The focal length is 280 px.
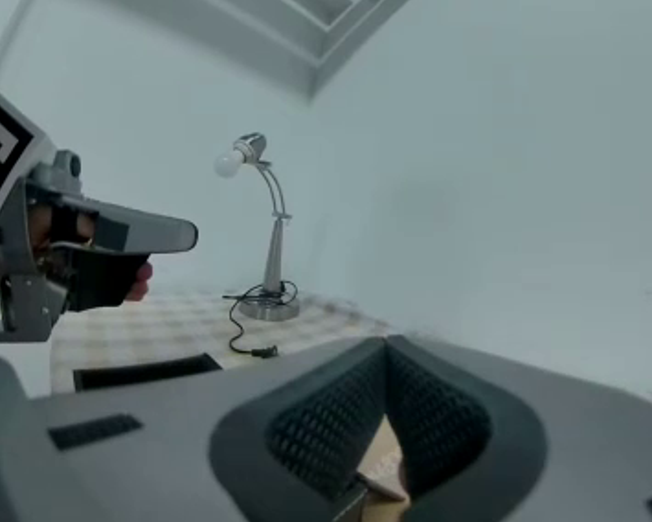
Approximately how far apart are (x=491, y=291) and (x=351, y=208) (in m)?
0.448

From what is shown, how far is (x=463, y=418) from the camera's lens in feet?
0.232

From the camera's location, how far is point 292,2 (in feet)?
2.634

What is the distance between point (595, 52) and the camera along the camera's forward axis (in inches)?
11.86

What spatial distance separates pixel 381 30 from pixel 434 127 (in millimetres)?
476

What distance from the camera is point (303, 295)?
2.666 ft

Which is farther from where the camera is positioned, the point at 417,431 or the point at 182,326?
the point at 182,326

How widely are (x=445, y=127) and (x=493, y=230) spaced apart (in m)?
0.284

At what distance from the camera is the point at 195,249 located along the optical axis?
81.8 centimetres

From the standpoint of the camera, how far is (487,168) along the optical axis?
51.3cm

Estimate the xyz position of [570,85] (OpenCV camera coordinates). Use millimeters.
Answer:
(506, -351, 359)

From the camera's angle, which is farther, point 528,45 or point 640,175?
point 528,45

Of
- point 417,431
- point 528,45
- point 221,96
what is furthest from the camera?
point 221,96

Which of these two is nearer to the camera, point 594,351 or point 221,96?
point 594,351

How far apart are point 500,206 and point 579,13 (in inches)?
20.81

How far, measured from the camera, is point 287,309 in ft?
2.319

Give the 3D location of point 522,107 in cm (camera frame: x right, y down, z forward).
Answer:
(42.4, -32.4, 44.2)

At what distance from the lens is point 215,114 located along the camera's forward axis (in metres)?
0.765

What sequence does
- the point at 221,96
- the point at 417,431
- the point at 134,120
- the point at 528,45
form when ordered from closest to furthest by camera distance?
the point at 417,431, the point at 528,45, the point at 134,120, the point at 221,96

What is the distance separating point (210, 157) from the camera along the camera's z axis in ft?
2.588

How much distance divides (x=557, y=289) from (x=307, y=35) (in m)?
1.205

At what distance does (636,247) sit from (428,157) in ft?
1.634

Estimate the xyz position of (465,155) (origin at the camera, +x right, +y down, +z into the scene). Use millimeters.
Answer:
(319, -237, 548)
